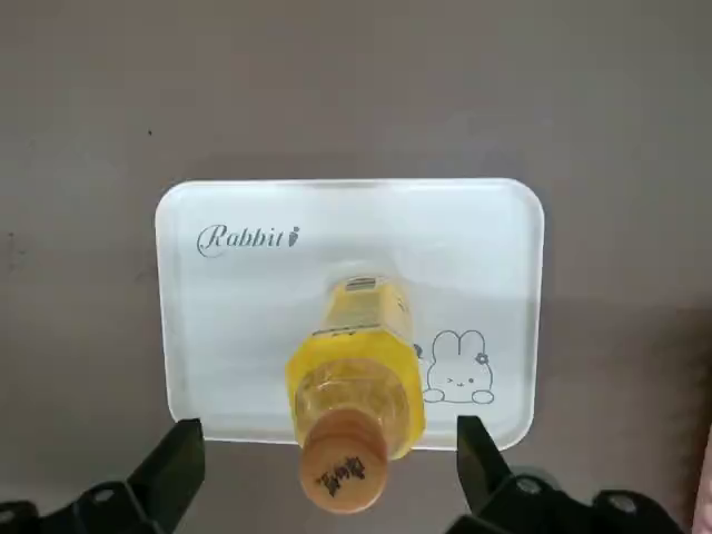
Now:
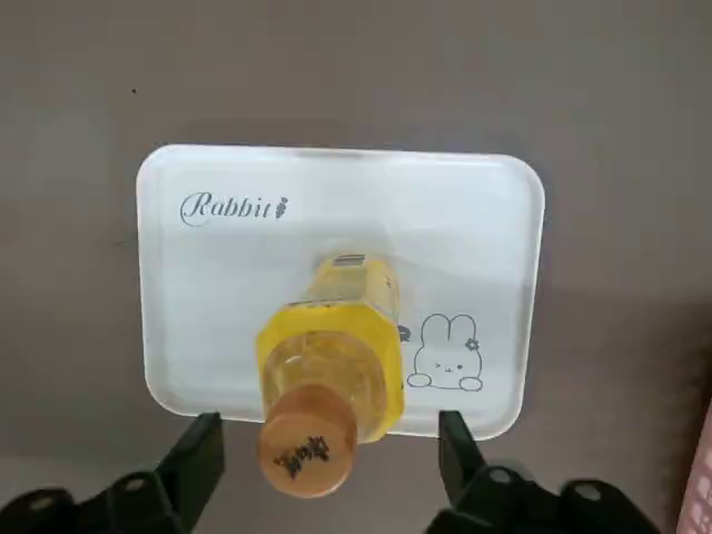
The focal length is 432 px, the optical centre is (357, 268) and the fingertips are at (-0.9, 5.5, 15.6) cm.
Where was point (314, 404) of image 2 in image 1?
[348, 427]
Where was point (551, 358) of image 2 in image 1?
[558, 368]
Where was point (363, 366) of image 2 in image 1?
[387, 389]
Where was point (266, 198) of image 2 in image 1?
[279, 228]
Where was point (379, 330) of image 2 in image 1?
[399, 354]
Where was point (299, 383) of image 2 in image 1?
[332, 408]
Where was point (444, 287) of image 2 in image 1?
[452, 305]
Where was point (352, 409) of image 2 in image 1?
[381, 430]
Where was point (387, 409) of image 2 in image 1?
[411, 427]
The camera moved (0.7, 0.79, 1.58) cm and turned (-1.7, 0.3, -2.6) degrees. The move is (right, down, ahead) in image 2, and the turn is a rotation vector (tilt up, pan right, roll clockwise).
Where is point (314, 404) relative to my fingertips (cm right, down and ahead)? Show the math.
Match in image 1: (348, 427)
Lens distortion: small
Without the rotation = (348, 427) rotated by (1.7, -0.3, 2.6) degrees = (339, 412)
Parallax in x = 339 - 314 = 25 px
Pixels from centre = 339 - 357 = -18 px
Depth = (focal length * move right - pixels from centre * move ahead) / parallax = (432 * 0.7 - (-18) * 1.58) / 25 = (302.4 - (-28.44)) / 25 = 330.84 / 25 = 13.2 cm
Right of the camera = (x - centre x) * depth / focal length = (314 - 357) * 13.2 / 432 = -1.3 cm
Down from the camera = (y - centre y) * depth / focal length = (404 - 268) * 13.2 / 432 = 4.2 cm
Offset = (right, down, depth) - fingertips = (-1.3, 4.2, 13.2) - (-0.9, 5.5, 15.6) = (-0.4, -1.3, -2.4) cm
Would the fingertips close on that exact spot? maybe
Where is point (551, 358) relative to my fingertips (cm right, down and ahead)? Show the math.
Match in image 1: (558, 368)
Lens distortion: small
Without the rotation = (558, 368) rotated by (1.7, -0.3, 2.6) degrees = (550, 363)
Parallax in y = 363 - 358 = 5 px, too small to triangulate
Depth by eye: about 33.4 cm
Right of the camera = (x - centre x) * depth / focal length = (551 - 357) * 33.4 / 432 = 15.0 cm
Down from the camera = (y - centre y) * depth / focal length = (358 - 268) * 33.4 / 432 = 7.0 cm
Offset = (right, down, depth) - fingertips = (15.0, 7.0, 33.4) - (-0.9, 5.5, 15.6) = (15.9, 1.5, 17.8) cm
Would the fingertips close on that exact spot? no
